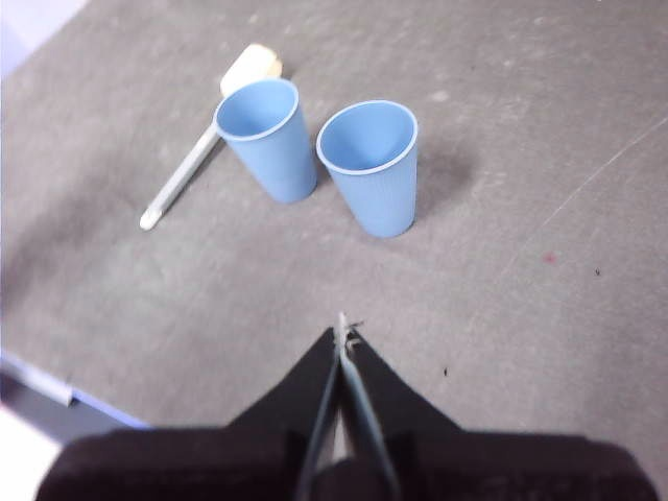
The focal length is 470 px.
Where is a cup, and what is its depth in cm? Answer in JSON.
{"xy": [258, 119], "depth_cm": 48.1}
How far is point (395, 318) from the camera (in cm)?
40.6
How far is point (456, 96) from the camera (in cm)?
52.9
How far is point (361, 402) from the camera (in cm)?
9.1
